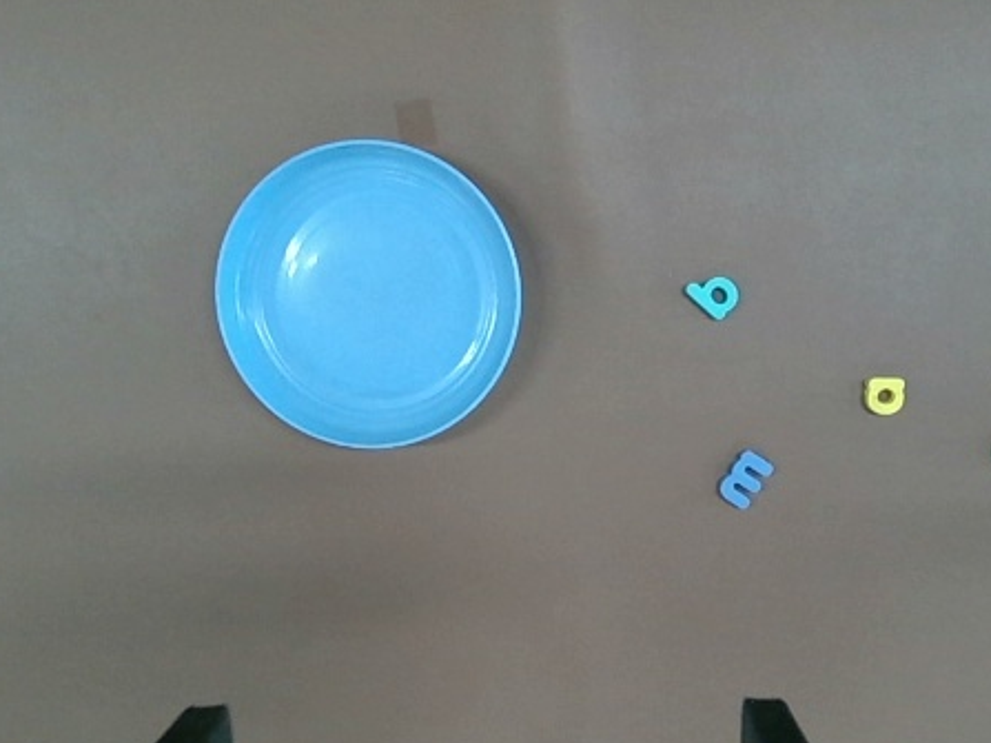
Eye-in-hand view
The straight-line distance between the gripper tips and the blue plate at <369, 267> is 44.5 cm.
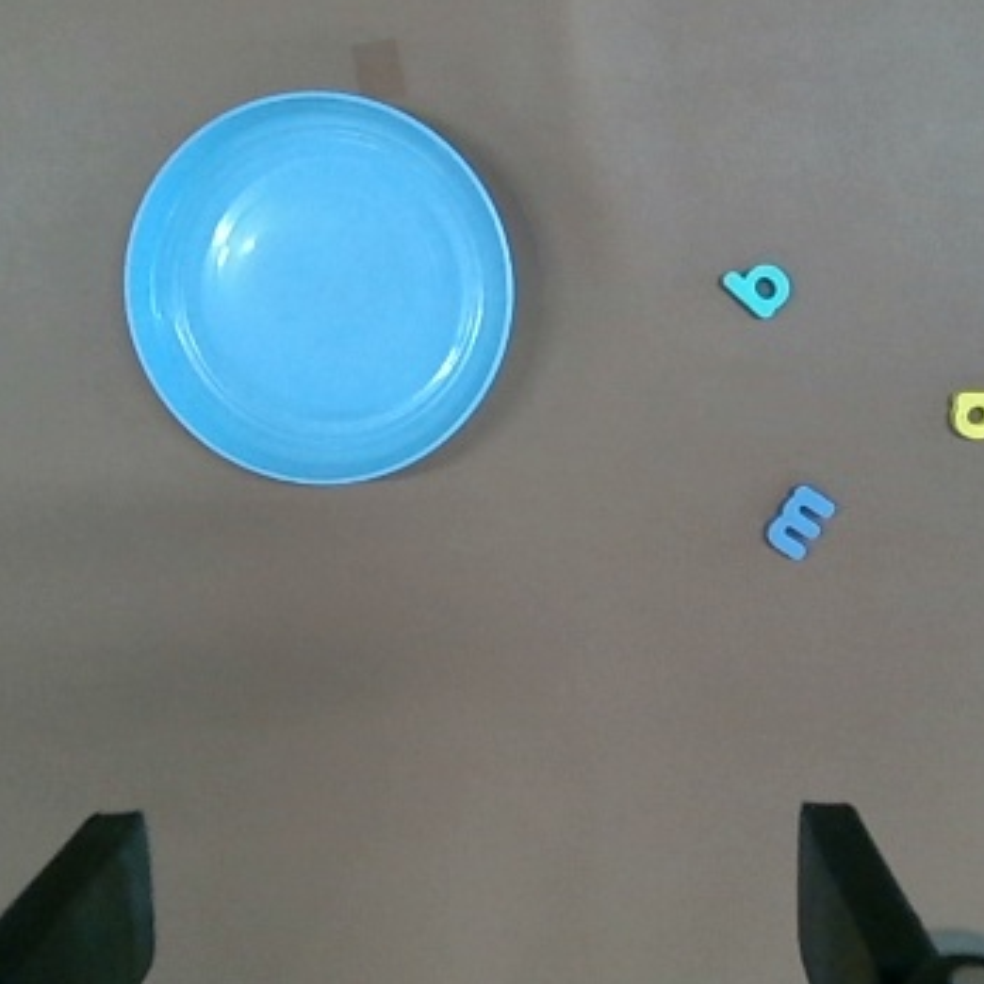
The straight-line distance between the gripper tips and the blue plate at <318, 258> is 44.7 cm.
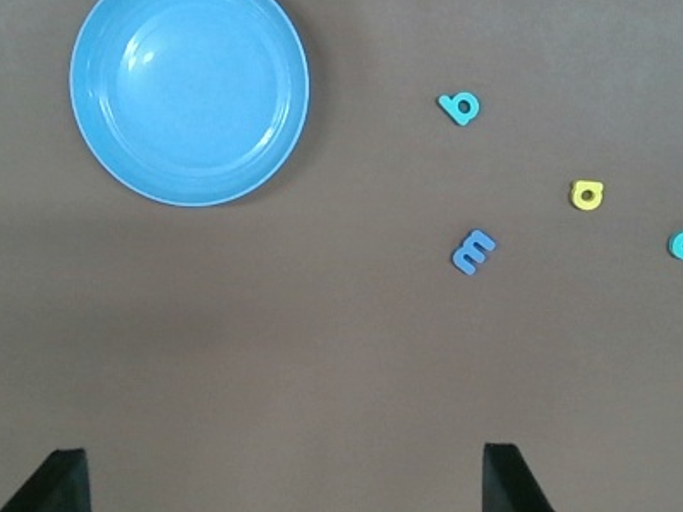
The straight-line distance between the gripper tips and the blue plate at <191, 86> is 44.6 cm.
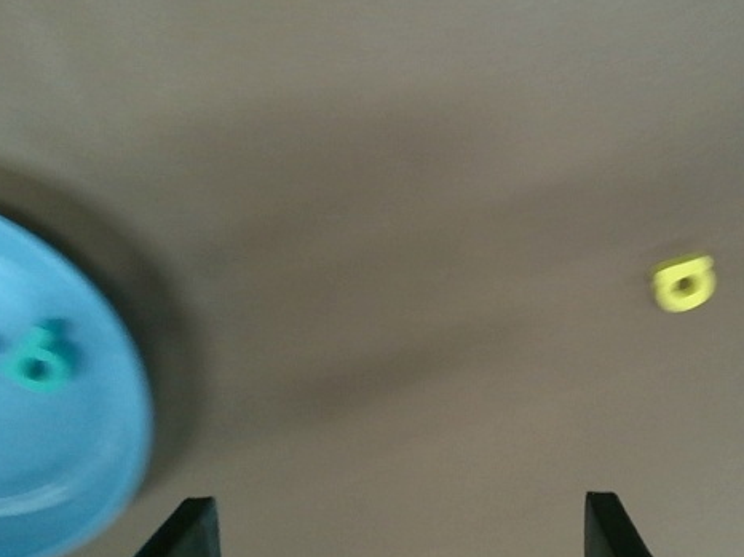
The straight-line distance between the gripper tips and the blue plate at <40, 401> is 22.5 cm.
